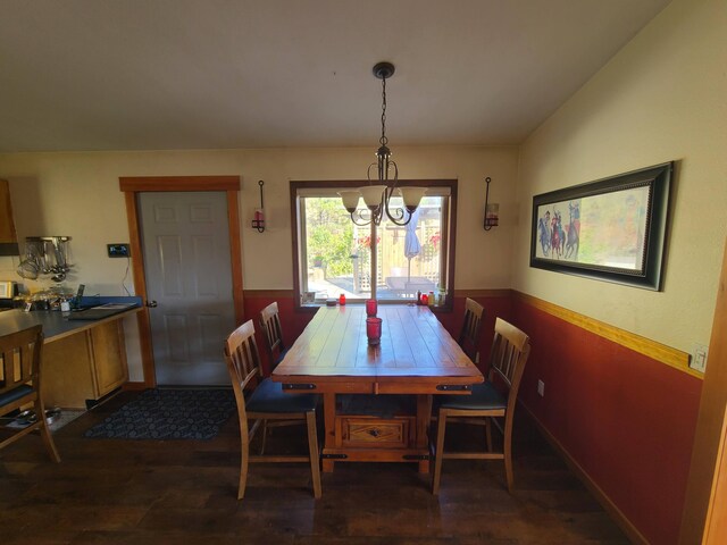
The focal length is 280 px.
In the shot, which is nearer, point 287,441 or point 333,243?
point 287,441

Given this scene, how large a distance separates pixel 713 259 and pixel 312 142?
250cm

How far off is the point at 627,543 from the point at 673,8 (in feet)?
7.90

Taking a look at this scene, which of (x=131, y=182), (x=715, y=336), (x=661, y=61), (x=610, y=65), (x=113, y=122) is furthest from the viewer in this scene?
(x=131, y=182)

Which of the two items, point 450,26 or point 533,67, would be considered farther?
point 533,67

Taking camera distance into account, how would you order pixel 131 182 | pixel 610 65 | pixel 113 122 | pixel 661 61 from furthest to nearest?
pixel 131 182, pixel 113 122, pixel 610 65, pixel 661 61

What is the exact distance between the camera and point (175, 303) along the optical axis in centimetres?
278

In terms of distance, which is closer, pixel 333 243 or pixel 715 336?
pixel 715 336

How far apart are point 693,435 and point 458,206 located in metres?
2.00

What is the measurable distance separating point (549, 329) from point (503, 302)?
63 centimetres

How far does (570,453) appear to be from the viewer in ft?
5.96

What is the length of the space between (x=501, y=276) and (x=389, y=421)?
174 centimetres

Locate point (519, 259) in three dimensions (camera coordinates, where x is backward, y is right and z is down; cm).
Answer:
(-251, 139, -12)

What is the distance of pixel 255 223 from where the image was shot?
103 inches

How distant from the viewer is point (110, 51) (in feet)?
4.53

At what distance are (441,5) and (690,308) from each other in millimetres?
1578

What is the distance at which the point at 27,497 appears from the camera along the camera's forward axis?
5.29 ft

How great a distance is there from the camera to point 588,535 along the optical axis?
1.40 metres

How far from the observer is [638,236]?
132cm

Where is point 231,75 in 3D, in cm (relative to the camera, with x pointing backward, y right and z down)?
(-157, -74, -110)

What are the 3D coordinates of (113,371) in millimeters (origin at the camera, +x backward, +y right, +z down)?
(-2656, -2358, 936)

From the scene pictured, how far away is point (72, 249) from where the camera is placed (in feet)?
8.92

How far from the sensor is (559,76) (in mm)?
1604
